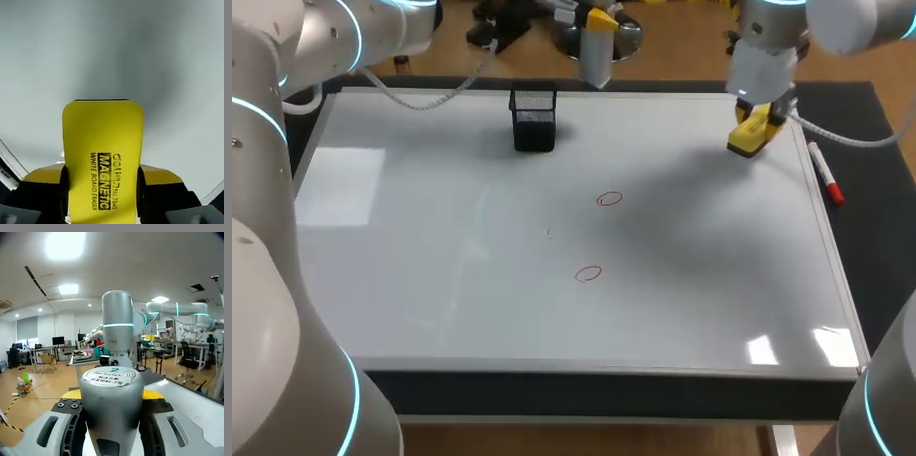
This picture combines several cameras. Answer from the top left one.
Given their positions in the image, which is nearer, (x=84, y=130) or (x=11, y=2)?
(x=84, y=130)

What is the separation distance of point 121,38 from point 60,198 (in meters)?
0.149

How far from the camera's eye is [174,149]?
0.180m

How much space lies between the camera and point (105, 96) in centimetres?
17.0

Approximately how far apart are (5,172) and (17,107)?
8.8cm

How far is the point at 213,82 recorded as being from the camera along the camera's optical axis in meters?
0.172

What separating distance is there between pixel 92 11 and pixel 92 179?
157 millimetres

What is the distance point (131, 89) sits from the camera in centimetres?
17.0

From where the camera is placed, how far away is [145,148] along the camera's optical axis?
17.9cm

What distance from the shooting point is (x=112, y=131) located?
0.100 meters

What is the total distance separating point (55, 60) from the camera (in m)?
0.164

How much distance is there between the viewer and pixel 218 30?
16.4cm

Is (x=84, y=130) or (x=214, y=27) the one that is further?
(x=214, y=27)

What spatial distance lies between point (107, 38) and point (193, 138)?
14.2cm

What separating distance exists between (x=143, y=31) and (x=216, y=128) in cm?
13.9

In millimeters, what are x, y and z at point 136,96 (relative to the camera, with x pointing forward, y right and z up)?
(171, 25, 15)

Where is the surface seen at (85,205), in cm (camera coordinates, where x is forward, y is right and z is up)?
(10.3, -1.6, -6.2)

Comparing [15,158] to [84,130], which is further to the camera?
[15,158]

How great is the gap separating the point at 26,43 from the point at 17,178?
16.3 centimetres

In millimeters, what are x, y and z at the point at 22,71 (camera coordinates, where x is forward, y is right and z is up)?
(164, -95, 41)

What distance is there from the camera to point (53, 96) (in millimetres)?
168
